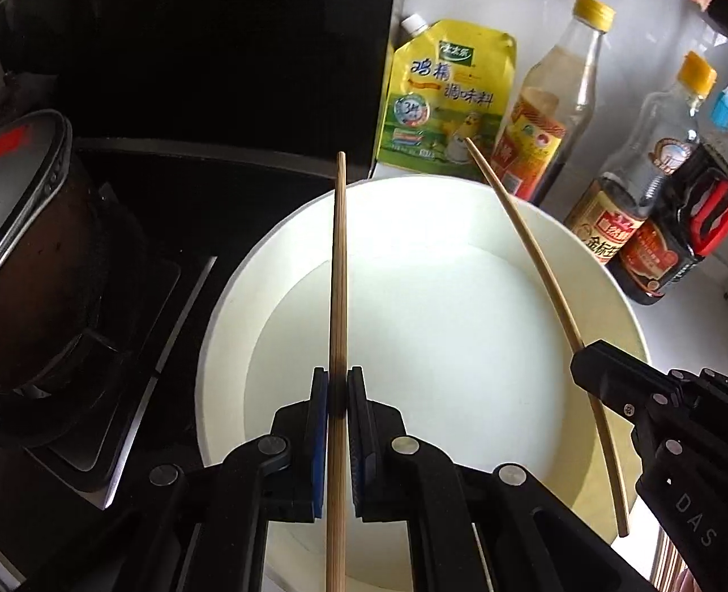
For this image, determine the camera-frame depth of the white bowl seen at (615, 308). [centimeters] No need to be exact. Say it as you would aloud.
twenty-two centimetres
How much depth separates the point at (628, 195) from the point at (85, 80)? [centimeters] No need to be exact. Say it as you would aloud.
four centimetres
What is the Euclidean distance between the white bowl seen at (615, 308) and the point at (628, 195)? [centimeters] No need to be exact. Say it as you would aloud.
eleven centimetres
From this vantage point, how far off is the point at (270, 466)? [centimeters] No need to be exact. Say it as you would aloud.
seven centimetres
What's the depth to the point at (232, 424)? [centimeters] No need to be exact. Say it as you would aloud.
seventeen centimetres
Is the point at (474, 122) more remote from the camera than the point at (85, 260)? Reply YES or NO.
YES
